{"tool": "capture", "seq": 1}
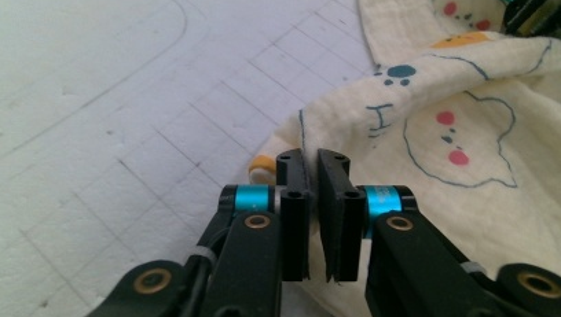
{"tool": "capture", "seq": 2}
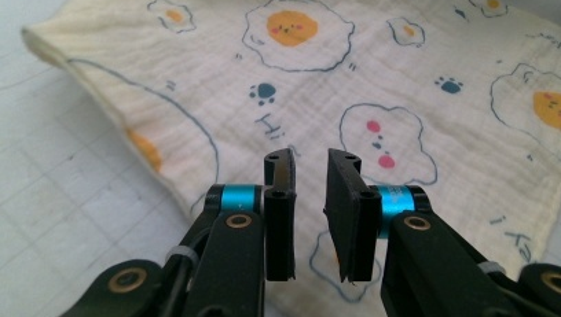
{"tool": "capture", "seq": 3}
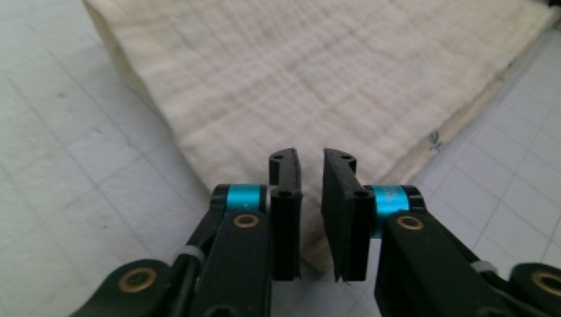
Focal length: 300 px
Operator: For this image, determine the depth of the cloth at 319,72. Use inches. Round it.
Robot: 6 in.
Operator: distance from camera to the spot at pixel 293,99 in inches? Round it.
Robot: It's about 6 in away.
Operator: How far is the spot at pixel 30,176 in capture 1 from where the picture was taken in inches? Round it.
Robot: It's roughly 4 in from the lens.
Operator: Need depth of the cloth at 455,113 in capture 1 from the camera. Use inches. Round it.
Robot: 6 in.
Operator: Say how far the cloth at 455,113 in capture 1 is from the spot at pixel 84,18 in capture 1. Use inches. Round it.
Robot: Roughly 8 in in a straight line.
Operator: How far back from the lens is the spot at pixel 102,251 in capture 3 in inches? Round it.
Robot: Somewhere near 4 in.
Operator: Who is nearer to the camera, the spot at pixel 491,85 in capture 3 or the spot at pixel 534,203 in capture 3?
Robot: Going with the spot at pixel 534,203 in capture 3.
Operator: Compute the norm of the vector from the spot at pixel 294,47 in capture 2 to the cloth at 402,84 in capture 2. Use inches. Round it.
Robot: Approximately 3 in.
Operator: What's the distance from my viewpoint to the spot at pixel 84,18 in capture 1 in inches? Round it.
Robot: That's 6 in.
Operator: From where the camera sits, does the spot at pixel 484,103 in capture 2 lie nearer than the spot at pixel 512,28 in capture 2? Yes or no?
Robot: Yes
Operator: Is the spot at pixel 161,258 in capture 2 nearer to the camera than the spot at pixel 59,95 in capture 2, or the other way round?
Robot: Going with the spot at pixel 161,258 in capture 2.
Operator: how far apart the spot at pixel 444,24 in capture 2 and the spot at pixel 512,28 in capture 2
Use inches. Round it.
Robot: Estimated: 2 in.
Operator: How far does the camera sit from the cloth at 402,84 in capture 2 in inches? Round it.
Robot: I'd say 8 in.
